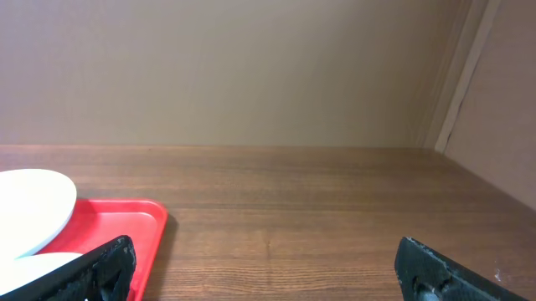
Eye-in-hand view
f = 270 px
How far ahead, along the approach direction, is the red tray seen at [117, 218] from the gripper fingers?
About 0.226 m.

sideways move needed to align with the red tray seen at [117, 218]?
Left 0.206 m.

